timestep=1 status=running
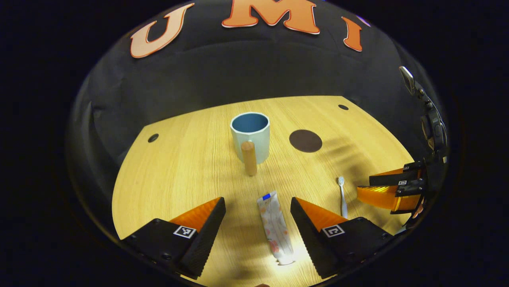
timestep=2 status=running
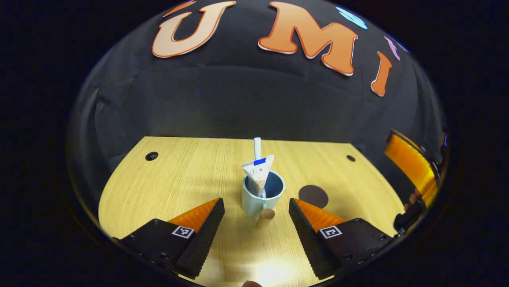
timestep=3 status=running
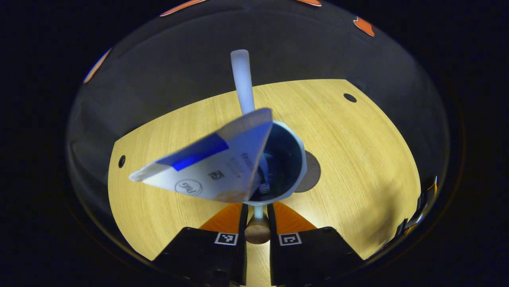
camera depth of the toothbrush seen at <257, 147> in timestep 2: 23.4cm
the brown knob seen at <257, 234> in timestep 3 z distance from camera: 7.0cm
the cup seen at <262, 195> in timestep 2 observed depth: 21.4cm
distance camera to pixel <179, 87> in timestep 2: 34.1cm
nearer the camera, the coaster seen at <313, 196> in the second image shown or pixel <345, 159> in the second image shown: the coaster seen at <313, 196> in the second image shown
